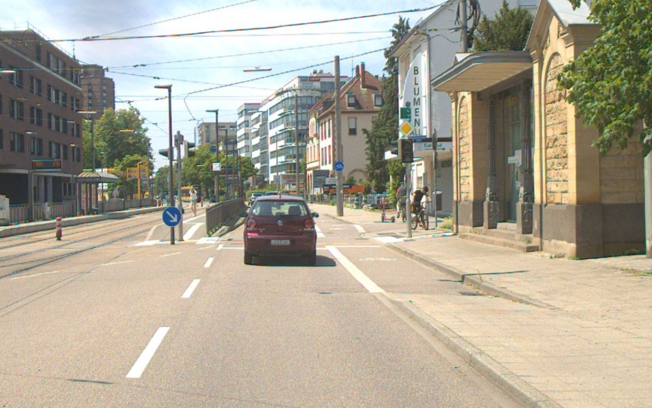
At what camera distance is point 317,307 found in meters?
12.3

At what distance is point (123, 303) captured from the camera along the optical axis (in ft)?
41.3

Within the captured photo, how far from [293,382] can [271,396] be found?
1.44 ft

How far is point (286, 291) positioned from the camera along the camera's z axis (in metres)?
14.3

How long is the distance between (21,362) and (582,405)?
4.89 meters

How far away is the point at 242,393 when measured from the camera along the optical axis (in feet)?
22.9

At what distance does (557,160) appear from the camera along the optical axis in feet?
67.7

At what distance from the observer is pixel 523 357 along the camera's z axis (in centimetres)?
823

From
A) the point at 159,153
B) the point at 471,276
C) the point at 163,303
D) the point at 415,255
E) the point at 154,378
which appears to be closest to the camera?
the point at 154,378

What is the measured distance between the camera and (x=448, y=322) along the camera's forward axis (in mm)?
10426

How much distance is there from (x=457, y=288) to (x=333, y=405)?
8686mm

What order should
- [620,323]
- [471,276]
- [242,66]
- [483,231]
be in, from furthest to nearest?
[242,66]
[483,231]
[471,276]
[620,323]

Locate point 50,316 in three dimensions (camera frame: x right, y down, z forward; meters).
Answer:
(-3.44, 1.33, 11.54)

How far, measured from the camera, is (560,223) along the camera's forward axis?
66.5 ft

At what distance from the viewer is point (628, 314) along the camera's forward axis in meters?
11.0

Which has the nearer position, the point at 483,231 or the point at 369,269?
the point at 369,269

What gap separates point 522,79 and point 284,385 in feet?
56.4

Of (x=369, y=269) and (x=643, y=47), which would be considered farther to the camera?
(x=369, y=269)

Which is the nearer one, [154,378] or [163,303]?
[154,378]

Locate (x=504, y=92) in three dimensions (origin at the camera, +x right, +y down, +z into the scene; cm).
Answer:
(502, -299, 2668)

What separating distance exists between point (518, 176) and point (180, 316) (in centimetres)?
1591

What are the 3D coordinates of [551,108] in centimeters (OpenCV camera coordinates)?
(497, -202, 2092)

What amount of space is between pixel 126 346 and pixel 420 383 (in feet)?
10.2
